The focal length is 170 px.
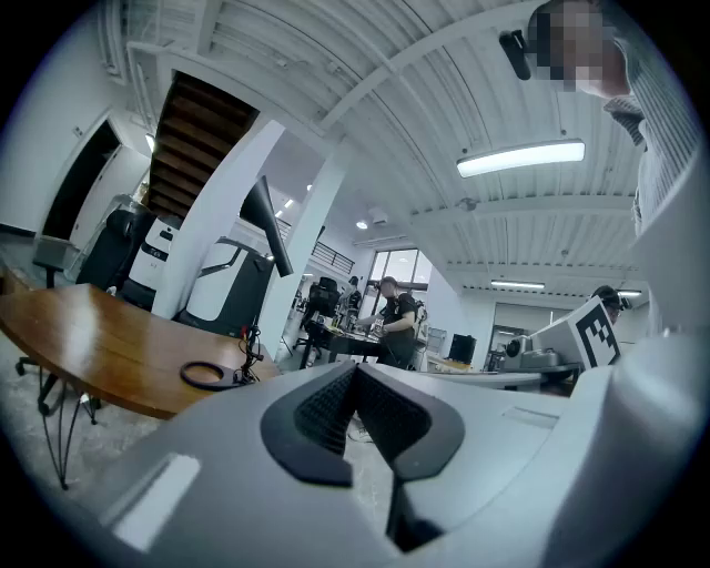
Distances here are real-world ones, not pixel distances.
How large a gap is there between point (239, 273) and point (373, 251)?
283.06 inches

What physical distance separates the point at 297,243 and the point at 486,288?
19.492 ft

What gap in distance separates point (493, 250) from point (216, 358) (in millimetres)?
4069

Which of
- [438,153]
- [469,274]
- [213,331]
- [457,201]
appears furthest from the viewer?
[469,274]

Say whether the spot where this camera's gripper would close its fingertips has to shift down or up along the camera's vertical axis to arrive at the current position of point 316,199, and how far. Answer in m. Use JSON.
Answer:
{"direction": "up", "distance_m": 0.842}

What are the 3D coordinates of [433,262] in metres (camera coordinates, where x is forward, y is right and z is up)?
(3.568, 1.770, 0.448)

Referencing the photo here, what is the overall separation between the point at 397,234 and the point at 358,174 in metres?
5.451

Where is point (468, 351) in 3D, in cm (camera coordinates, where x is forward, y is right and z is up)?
(265.0, 212.6, -129.1)

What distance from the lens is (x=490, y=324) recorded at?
14.318 feet

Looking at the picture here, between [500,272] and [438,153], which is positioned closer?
[438,153]

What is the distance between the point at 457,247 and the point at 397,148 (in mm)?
2437

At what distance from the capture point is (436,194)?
2090 millimetres

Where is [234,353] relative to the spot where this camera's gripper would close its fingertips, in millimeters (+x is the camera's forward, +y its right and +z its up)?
(518, -550, -268)

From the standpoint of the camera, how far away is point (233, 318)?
1.403m

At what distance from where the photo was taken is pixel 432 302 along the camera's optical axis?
5.722 meters

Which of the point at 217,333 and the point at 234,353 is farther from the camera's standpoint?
the point at 217,333

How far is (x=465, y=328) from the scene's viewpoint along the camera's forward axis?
478.8cm

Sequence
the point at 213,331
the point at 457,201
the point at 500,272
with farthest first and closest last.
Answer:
the point at 500,272
the point at 457,201
the point at 213,331

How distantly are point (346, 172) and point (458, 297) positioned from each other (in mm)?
5401

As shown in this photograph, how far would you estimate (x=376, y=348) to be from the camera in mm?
1648

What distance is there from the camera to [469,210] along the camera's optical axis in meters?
1.628

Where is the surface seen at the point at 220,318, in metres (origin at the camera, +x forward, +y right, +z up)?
(1.334, -1.287, -0.353)

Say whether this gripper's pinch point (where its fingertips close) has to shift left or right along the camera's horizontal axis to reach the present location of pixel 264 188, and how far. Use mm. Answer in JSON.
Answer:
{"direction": "left", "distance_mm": 275}

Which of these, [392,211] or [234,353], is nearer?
[234,353]

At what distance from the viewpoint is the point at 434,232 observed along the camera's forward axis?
2.964m

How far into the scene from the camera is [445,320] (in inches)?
206.64

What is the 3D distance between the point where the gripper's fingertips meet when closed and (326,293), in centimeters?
236.4
